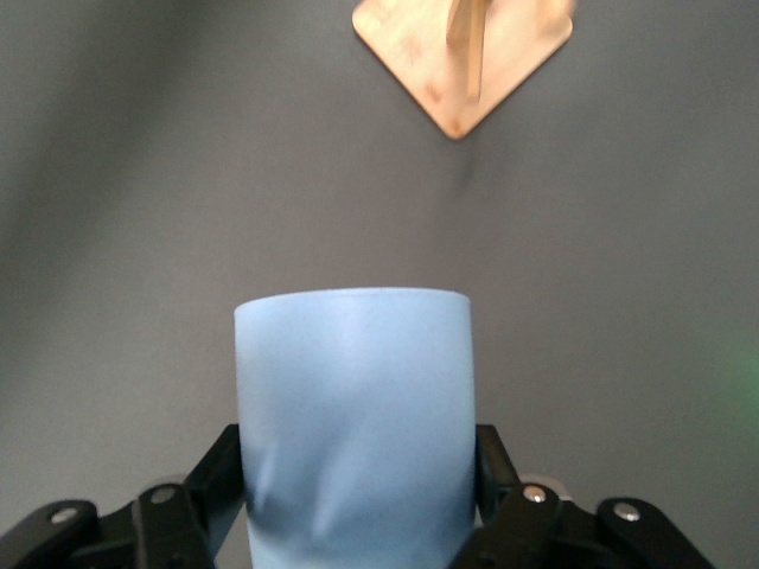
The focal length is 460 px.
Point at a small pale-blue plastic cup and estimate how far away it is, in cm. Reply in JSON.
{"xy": [357, 376], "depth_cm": 10.9}
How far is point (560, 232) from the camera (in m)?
0.510
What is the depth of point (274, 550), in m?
0.117
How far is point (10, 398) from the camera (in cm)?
58.1
